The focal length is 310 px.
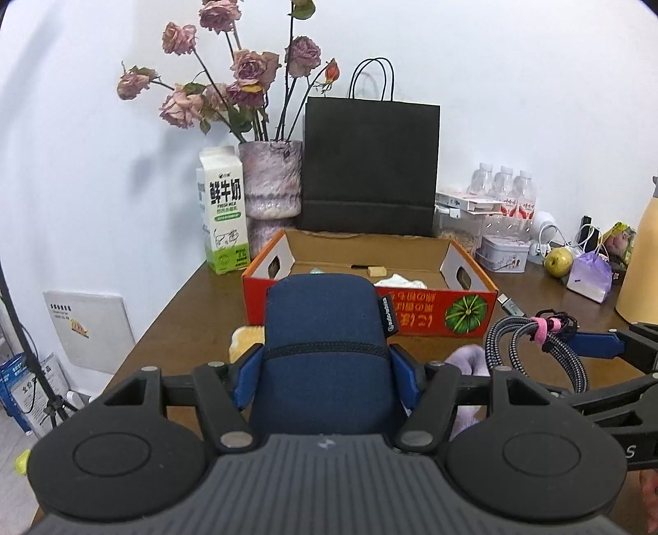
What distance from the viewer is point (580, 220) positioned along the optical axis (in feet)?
2.207

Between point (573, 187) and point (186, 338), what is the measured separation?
0.979 m

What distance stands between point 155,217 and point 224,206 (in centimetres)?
30.1

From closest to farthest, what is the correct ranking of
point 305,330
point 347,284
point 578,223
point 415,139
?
point 305,330, point 347,284, point 415,139, point 578,223

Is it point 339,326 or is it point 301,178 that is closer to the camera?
point 339,326

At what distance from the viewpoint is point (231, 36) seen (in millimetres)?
510

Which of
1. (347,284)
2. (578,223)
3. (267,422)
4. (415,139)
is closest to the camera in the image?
(267,422)

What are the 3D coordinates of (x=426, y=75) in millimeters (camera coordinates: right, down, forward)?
(220, -443, 554)

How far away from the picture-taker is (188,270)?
0.735 metres

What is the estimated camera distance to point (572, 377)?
156mm

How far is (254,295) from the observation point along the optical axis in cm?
37.8

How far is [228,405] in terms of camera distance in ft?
0.243

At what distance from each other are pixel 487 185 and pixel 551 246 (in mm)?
252

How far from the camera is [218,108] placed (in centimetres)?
50.2

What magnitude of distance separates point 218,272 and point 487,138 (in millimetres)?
669

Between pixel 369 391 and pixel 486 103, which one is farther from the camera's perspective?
pixel 486 103

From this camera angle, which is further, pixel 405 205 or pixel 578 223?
pixel 578 223

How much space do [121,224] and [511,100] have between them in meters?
1.049

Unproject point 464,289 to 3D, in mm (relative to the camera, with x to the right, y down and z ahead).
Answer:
(216, 23, 452)

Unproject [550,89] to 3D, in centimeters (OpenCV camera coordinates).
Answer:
(58.5, -48.8, 53.3)

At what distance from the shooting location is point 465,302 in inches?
13.88

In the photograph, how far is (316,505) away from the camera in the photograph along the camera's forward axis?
0.041 m

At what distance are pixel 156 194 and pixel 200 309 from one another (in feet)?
1.332
